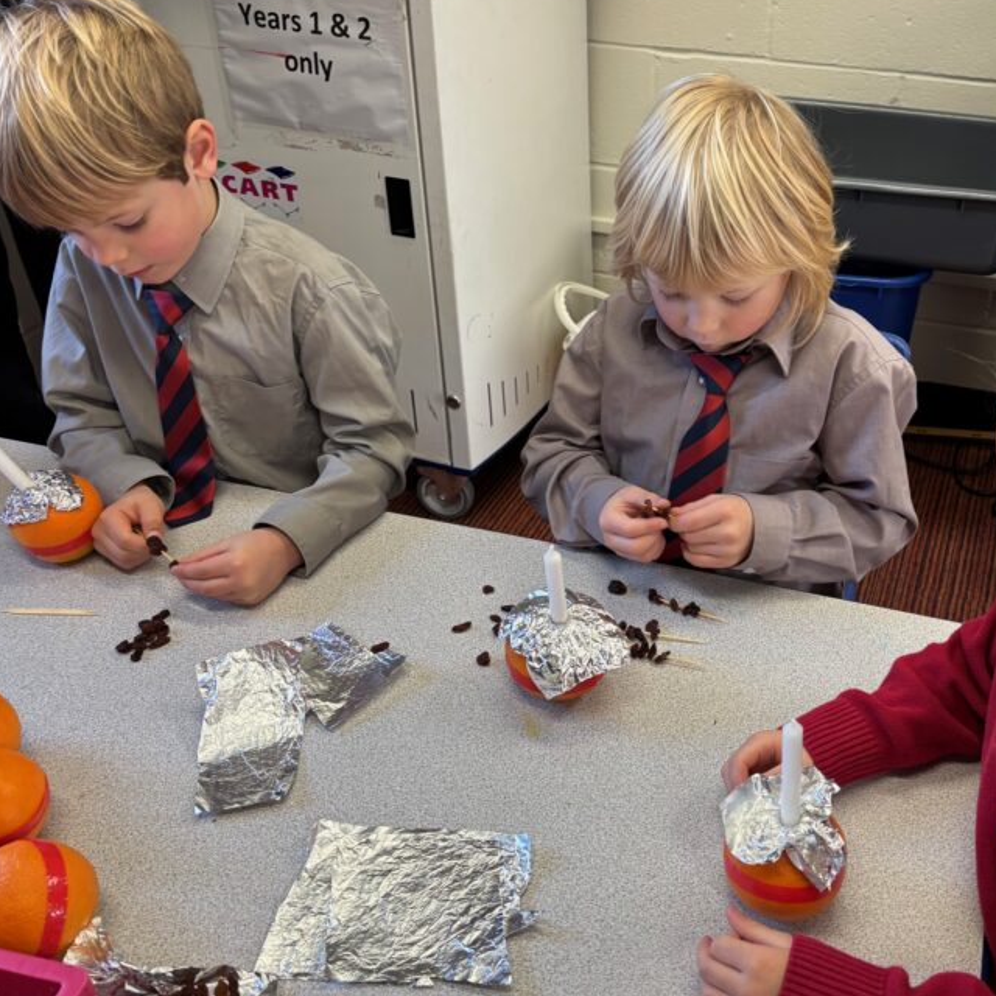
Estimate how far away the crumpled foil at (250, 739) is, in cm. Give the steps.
Edges: (251, 647), (250, 809)
Physical span ≈ 12.8 cm
Span in pixels = √((251 - 250)² + (809 - 647)²) = 162 px
Focal length ≈ 1140 px
Depth = focal length · physical span / span in pixels = 1140 · 12.8 / 162 = 90.1 cm
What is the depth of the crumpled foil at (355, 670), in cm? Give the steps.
Edges: (309, 715), (393, 649)
Physical span ≈ 9.0 cm
Span in pixels = √((393 - 309)² + (715 - 649)²) = 107 px
Depth = focal length · physical span / span in pixels = 1140 · 9.0 / 107 = 95.9 cm
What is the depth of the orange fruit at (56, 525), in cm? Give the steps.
Edges: (24, 551), (97, 491)
Physical span ≈ 8.9 cm
Span in pixels = √((97 - 24)² + (551 - 491)²) = 94 px
Depth = focal length · physical span / span in pixels = 1140 · 8.9 / 94 = 107.9 cm
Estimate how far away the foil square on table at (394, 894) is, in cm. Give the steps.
Edges: (279, 906), (535, 922)
Physical span ≈ 17.1 cm
Span in pixels = √((535 - 279)² + (922 - 906)²) = 256 px
Depth = focal length · physical span / span in pixels = 1140 · 17.1 / 256 = 76.1 cm
